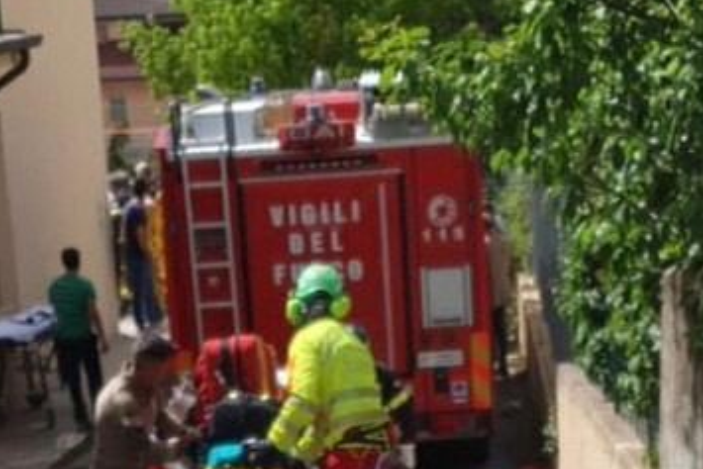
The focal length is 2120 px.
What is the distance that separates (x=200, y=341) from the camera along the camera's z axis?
48.3 feet

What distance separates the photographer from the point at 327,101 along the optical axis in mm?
15287

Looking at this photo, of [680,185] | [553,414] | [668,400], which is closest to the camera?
[680,185]

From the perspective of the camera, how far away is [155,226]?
22.3 meters

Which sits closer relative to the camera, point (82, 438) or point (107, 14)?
point (82, 438)

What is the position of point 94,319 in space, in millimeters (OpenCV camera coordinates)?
(-2076, 686, 17151)

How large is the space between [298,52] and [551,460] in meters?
11.1

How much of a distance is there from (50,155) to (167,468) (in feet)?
32.5

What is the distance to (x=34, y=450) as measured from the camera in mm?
16717

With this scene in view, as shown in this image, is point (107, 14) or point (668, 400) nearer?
point (668, 400)

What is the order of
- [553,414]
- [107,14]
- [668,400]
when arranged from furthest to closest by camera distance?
[107,14] → [553,414] → [668,400]

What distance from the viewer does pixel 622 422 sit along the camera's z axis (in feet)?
34.3

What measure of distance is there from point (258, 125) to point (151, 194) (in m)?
9.86

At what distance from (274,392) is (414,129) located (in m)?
2.24

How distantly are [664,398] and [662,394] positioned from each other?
0.06 m

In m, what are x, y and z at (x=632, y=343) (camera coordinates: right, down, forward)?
(1.24, 0.48, 9.38)

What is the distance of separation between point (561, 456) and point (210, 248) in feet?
10.2

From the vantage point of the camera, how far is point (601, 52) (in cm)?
666

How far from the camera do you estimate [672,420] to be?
7.95m

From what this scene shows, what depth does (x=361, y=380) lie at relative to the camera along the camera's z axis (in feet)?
32.4

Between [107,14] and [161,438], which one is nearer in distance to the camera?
[161,438]

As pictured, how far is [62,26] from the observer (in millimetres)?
21317

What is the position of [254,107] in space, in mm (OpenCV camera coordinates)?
(-695, -908, 15178)
